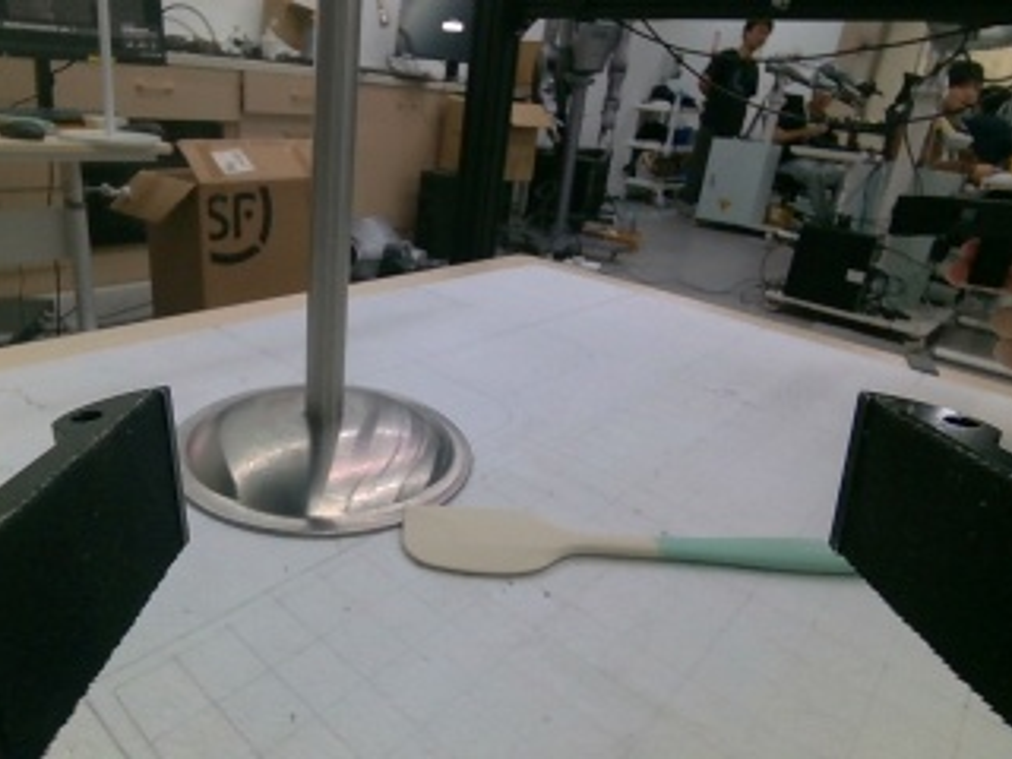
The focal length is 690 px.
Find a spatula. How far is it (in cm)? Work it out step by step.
Pixel: (460, 539)
Edges: (403, 540), (808, 540)
Size in the image = 808 − 403 = 405 px
Physical size ≈ 18.4 cm
Distance from the camera = focal length × physical size / size in the image = 690 × 18.4 / 405 = 31.3 cm
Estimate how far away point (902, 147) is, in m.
3.12
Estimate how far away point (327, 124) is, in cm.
28.2
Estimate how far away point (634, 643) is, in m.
0.24
